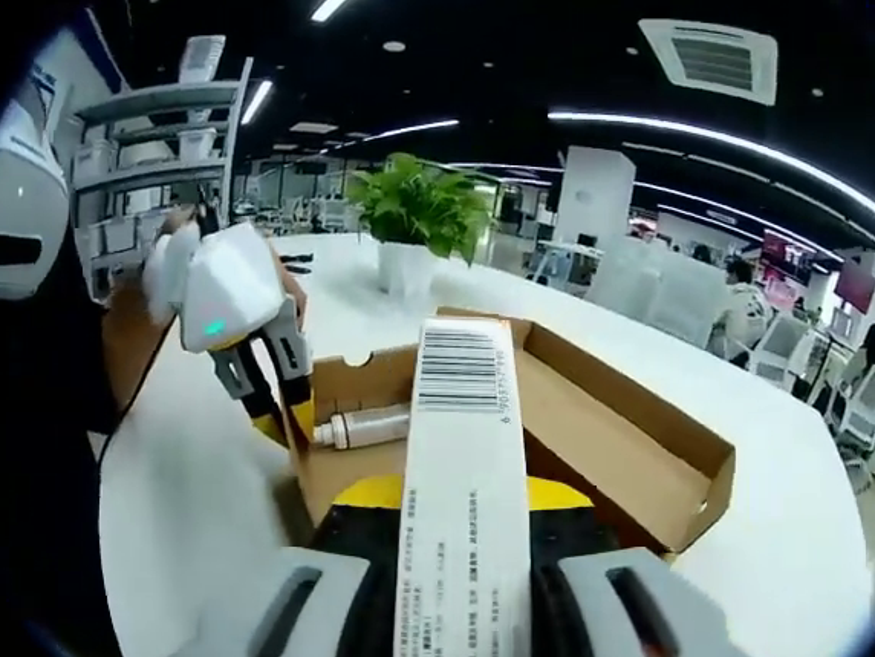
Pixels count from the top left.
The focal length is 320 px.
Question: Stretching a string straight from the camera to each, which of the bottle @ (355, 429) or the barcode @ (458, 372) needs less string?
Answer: the barcode

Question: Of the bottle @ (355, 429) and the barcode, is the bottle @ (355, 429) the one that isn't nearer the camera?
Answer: yes

